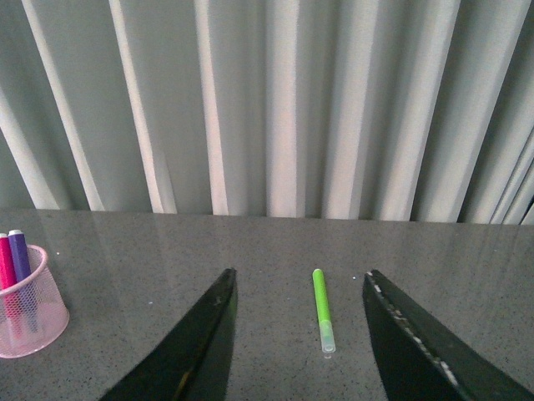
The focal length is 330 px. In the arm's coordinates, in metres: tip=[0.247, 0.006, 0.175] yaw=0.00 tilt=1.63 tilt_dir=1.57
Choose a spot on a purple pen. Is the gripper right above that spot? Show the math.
Purple pen: at (17, 241)
Going straight down, the gripper lands: below the picture
Error right in the picture ≈ -0.303 m
Error up in the picture ≈ 0.244 m
Picture right, in the arm's axes = (cos(yaw), sin(yaw)) = (cos(0.00), sin(0.00)) = (1.000, 0.000)
Picture up, in the arm's axes = (-sin(yaw), cos(yaw)) = (0.000, 1.000)
Move = error right × picture right + error up × picture up = -0.303 × (1.000, 0.000) + 0.244 × (0.000, 1.000) = (-0.303, 0.244) m
New position = tip + move = (0.247, 0.006) + (-0.303, 0.244) = (-0.056, 0.250) m
Length of the move = √((-0.303)² + 0.244²) = 0.389 m
Lined up (within 0.02 m)? 0.389 ≥ 0.02, so no
